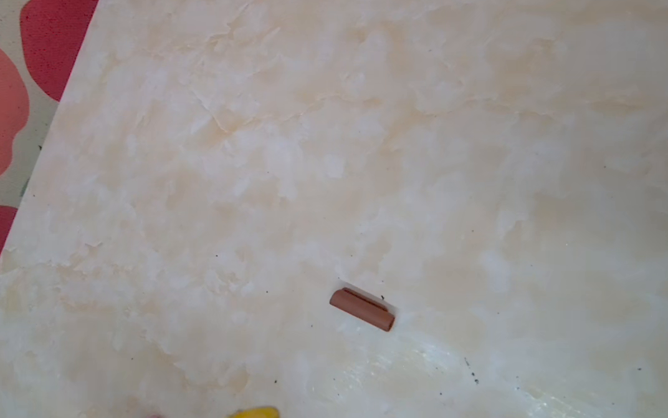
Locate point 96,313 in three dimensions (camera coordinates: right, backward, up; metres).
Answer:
(-0.233, -0.367, -0.095)

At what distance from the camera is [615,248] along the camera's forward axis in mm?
257

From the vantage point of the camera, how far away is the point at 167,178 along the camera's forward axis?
381 mm

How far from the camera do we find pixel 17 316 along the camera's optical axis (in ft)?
1.33

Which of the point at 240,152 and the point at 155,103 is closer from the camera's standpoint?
the point at 240,152

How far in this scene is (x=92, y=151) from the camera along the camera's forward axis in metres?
0.43

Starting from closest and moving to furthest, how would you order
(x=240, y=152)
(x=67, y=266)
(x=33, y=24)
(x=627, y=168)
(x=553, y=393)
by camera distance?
(x=553, y=393), (x=627, y=168), (x=240, y=152), (x=67, y=266), (x=33, y=24)

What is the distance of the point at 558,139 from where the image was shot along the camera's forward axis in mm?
283

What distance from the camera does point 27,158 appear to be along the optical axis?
1.669 feet

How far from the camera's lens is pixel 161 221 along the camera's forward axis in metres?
0.37

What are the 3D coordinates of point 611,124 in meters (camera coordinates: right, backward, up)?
(0.151, -0.276, 0.043)

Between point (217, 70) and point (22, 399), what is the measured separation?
376mm

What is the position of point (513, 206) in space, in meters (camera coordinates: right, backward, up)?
(0.103, -0.279, 0.000)

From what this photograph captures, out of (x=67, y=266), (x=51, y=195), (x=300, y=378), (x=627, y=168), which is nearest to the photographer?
(x=627, y=168)

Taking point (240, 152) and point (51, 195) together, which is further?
point (51, 195)

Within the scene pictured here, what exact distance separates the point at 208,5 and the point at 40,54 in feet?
0.88

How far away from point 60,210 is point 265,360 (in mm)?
304

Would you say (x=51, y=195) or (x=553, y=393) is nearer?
(x=553, y=393)

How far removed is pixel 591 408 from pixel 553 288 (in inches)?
2.35

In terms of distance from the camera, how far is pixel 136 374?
334mm

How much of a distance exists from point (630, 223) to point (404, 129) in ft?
0.45

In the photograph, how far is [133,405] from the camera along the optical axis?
1.072ft

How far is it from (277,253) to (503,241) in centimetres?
15.1
